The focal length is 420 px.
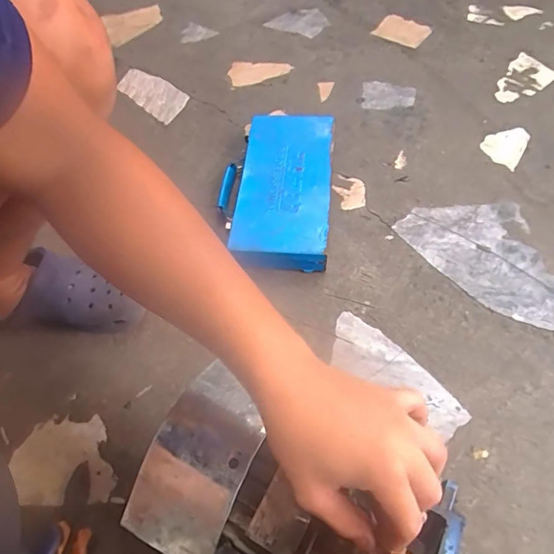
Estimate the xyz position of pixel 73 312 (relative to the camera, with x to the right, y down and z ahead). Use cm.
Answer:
(-28.4, 4.9, 59.3)

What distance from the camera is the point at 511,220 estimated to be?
682 millimetres

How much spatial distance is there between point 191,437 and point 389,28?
3.440ft

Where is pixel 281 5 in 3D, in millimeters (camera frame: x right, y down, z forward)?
(12, -682, 1067)

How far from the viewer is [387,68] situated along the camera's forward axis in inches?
37.25

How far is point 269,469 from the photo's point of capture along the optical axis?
14.18 inches

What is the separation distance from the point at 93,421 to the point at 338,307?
0.369 meters

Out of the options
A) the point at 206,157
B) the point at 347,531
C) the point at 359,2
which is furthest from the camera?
the point at 359,2

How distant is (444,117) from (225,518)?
0.787 meters

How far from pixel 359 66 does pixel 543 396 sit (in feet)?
2.515

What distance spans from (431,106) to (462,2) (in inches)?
17.11

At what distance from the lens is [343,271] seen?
655mm

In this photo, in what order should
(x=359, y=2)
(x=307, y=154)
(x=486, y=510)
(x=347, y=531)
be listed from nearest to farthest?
(x=347, y=531)
(x=486, y=510)
(x=307, y=154)
(x=359, y=2)

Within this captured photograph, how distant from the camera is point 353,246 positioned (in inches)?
26.36

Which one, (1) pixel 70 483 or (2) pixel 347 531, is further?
(1) pixel 70 483

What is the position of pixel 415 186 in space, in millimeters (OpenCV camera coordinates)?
(240, -157, 736)

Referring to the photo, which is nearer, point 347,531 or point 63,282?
point 347,531

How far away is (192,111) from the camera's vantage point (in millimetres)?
878

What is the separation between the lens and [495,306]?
606 mm

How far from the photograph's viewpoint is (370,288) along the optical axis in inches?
25.09

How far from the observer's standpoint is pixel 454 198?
27.95 inches

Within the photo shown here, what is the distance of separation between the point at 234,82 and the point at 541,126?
24.36 inches

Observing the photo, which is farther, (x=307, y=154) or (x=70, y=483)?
(x=307, y=154)
